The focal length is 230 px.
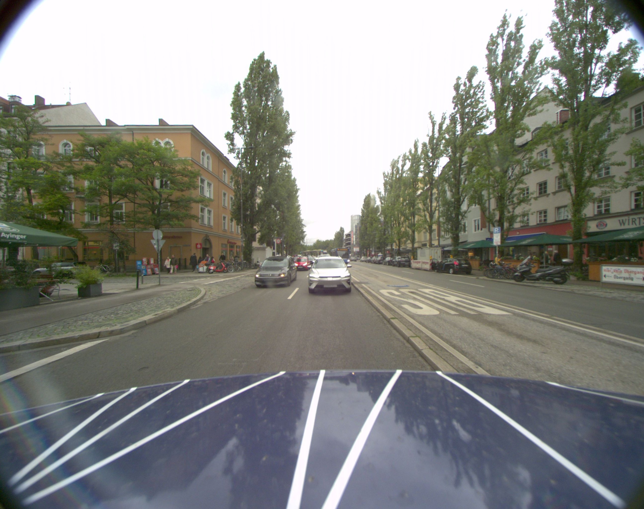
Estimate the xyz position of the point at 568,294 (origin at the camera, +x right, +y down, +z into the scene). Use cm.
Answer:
(1086, 166, 1000)

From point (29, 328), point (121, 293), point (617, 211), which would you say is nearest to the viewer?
point (29, 328)

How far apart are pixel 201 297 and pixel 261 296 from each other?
7.50ft

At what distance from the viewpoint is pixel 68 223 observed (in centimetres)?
2430

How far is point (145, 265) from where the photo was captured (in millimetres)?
19984

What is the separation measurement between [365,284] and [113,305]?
10.4 metres

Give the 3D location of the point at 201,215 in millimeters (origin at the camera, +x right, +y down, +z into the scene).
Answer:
(-16134, -5529, 29937)

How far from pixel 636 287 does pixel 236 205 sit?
29886 mm

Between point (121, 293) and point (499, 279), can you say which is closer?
point (121, 293)

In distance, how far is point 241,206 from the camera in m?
26.6

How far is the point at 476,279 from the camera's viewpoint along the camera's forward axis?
53.5ft

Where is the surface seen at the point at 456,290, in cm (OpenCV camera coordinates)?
(605, 154, 1031)

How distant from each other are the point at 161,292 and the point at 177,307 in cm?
425

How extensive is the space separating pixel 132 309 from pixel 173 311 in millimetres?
1643

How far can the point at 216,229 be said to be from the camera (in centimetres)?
3270

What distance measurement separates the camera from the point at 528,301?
320 inches

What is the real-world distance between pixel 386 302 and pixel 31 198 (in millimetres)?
37037

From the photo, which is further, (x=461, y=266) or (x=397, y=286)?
(x=461, y=266)

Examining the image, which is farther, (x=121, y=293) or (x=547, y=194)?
(x=547, y=194)

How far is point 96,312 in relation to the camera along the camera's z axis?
691cm

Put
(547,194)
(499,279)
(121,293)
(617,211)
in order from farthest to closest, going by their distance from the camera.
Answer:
1. (547,194)
2. (617,211)
3. (499,279)
4. (121,293)

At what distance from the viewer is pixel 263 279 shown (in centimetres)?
1130

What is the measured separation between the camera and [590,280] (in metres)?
13.2
